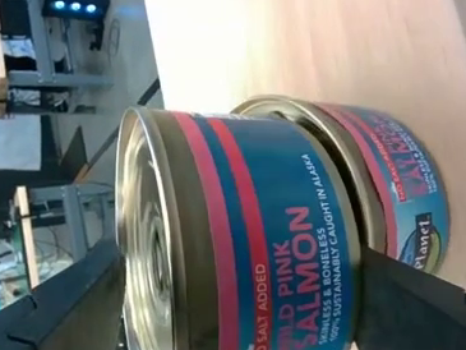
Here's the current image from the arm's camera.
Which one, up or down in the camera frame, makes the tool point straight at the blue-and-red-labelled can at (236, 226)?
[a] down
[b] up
[b]
